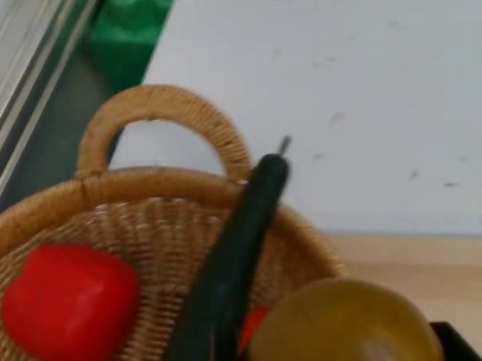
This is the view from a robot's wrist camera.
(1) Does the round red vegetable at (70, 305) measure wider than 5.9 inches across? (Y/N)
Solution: N
